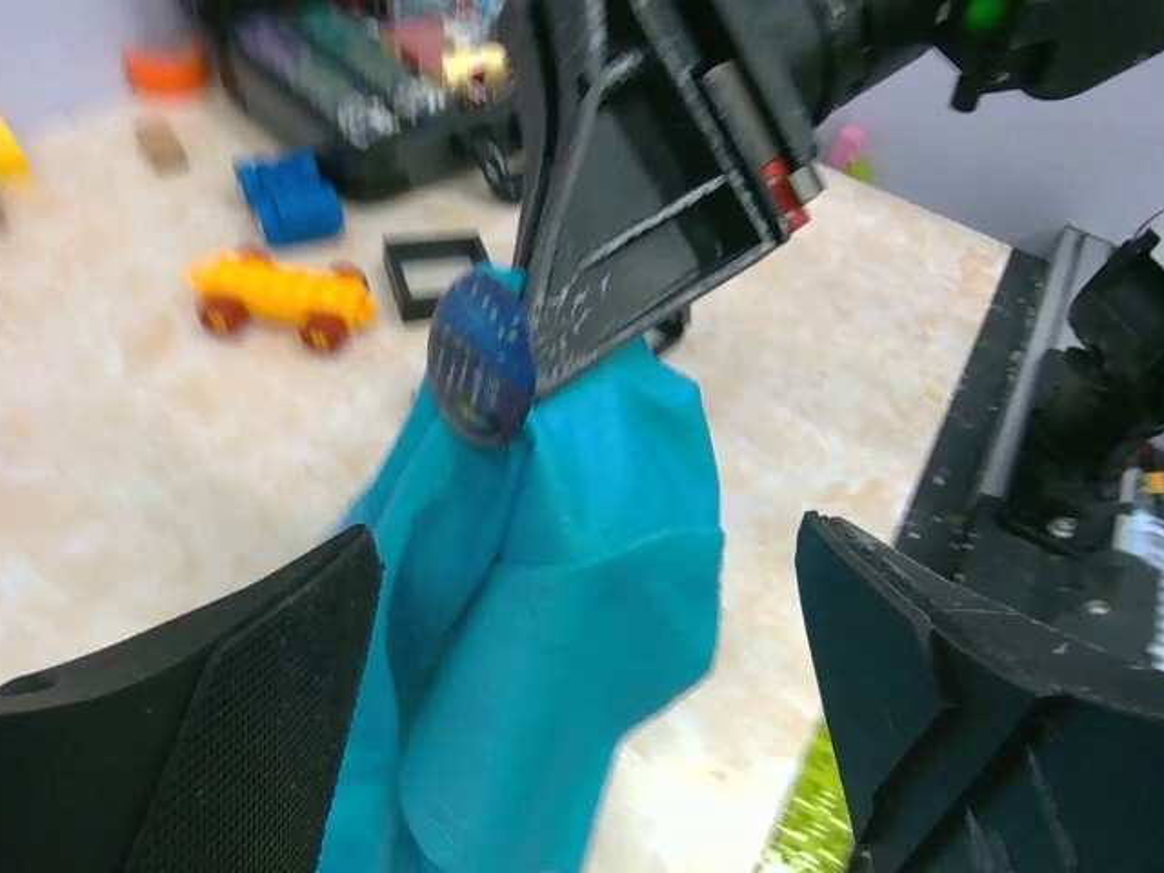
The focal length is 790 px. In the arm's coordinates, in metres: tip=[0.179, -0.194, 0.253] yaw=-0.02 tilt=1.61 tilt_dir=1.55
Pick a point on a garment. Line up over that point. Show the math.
Garment: at (548, 537)
Where the gripper would land: (556, 756)
Error right in the picture ≈ -0.008 m
Error up in the picture ≈ 0.032 m
Picture right, in the arm's axes = (cos(yaw), sin(yaw)) = (cos(-0.02), sin(-0.02)) = (1.000, -0.020)
Picture up, in the arm's axes = (-sin(yaw), cos(yaw)) = (0.020, 1.000)
Move = error right × picture right + error up × picture up = -0.008 × (1.000, -0.020) + 0.032 × (0.020, 1.000) = (-0.007, 0.032) m
Target = tip + move = (0.179, -0.194) + (-0.007, 0.032) = (0.172, -0.162) m
Length of the move = √((-0.007)² + 0.032²) = 0.033 m
Lined up to begin with (within 0.02 m)? 0.033 ≥ 0.02, so no
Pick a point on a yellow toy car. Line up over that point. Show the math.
Yellow toy car: at (248, 290)
Where the gripper would land: (556, 756)
Error right in the picture ≈ -0.198 m
Error up in the picture ≈ 0.313 m
Picture right, in the arm's axes = (cos(yaw), sin(yaw)) = (cos(-0.02), sin(-0.02)) = (1.000, -0.020)
Picture up, in the arm's axes = (-sin(yaw), cos(yaw)) = (0.020, 1.000)
Move = error right × picture right + error up × picture up = -0.198 × (1.000, -0.020) + 0.313 × (0.020, 1.000) = (-0.192, 0.317) m
Target = tip + move = (0.179, -0.194) + (-0.192, 0.317) = (-0.013, 0.123) m
Length of the move = √((-0.192)² + 0.317²) = 0.371 m
Lined up to begin with (within 0.02 m)? 0.371 ≥ 0.02, so no
